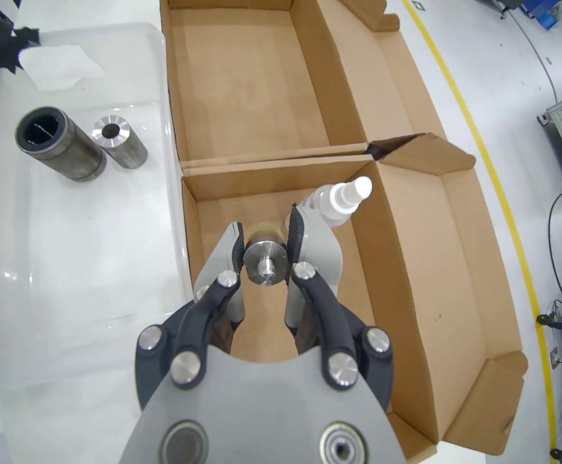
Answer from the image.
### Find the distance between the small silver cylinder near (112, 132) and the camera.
21.8 cm.

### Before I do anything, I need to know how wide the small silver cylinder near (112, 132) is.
3.6 cm.

